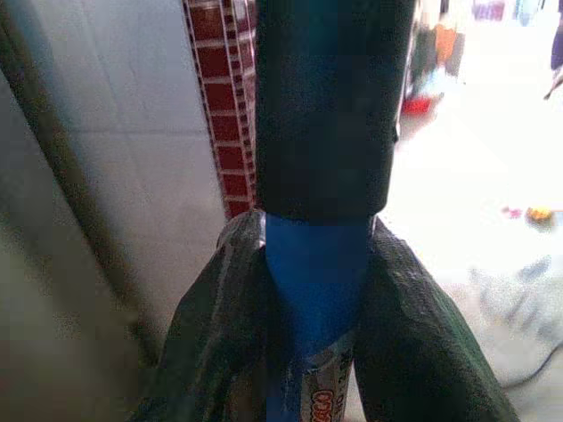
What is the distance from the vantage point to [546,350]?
963 mm

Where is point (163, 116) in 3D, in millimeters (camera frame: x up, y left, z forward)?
(159, 197, 601)

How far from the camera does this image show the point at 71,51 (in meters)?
0.602

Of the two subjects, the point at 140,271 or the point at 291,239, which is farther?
the point at 140,271

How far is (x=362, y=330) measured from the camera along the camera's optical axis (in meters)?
0.072

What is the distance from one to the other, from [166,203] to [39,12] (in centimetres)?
37.1

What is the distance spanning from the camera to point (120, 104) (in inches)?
24.46

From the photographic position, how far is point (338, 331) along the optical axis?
0.072 metres

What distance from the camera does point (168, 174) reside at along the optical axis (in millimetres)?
664

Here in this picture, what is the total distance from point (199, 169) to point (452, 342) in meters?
0.604

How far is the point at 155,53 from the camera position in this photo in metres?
0.546

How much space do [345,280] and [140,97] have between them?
2.037 feet

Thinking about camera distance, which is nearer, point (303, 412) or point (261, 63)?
point (261, 63)

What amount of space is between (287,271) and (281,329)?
14 mm

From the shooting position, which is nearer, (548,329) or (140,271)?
(140,271)

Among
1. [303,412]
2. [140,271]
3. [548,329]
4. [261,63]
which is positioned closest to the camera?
[261,63]

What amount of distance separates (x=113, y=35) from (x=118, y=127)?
15.8 cm

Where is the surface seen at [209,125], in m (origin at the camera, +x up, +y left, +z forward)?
(0.136, 0.113, 0.570)

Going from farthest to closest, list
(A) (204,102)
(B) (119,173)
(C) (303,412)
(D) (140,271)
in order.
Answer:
(D) (140,271) > (B) (119,173) > (A) (204,102) > (C) (303,412)

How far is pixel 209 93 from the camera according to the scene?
1.773 ft

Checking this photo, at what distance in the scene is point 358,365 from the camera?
0.244 feet

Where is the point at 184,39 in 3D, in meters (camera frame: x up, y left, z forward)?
(0.247, 0.139, 0.516)
